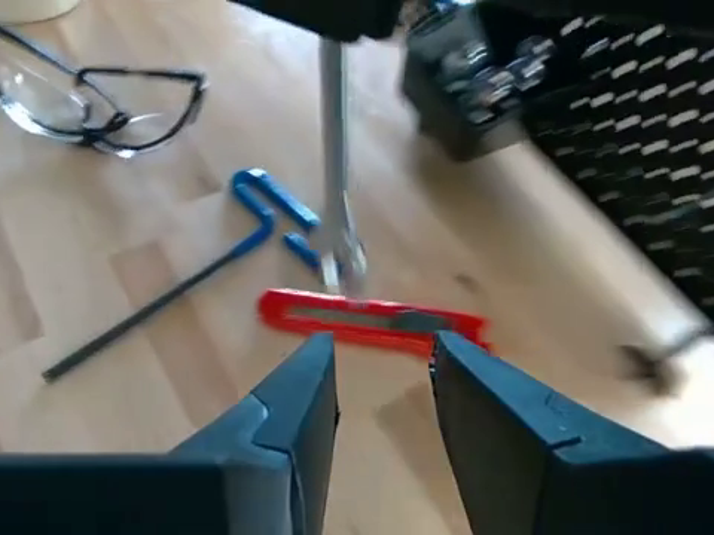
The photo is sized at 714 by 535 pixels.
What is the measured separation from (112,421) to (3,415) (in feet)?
0.16

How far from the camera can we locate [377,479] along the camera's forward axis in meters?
0.25

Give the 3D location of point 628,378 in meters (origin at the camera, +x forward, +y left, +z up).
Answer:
(0.330, -0.184, -0.075)

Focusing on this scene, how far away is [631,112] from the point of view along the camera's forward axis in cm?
33.7

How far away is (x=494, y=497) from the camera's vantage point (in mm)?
74

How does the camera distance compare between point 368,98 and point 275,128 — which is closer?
point 275,128

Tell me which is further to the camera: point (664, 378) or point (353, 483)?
point (664, 378)

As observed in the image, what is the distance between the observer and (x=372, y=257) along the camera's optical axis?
33.2 centimetres

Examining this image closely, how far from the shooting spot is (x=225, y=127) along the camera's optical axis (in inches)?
14.46

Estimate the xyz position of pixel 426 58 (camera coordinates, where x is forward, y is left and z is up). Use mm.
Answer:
(318, -45, 138)

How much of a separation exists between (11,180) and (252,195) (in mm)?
151

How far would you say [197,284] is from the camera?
288 millimetres

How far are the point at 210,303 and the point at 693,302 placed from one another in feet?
1.09

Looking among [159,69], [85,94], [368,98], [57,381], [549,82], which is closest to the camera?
[57,381]

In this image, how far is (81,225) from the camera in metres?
0.29

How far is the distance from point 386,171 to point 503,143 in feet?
0.30

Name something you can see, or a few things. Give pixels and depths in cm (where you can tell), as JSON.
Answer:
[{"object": "clear glasses", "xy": [88, 91]}, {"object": "blue-handled hex key", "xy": [258, 237], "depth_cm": 31.3}]

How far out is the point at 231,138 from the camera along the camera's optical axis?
36.2cm
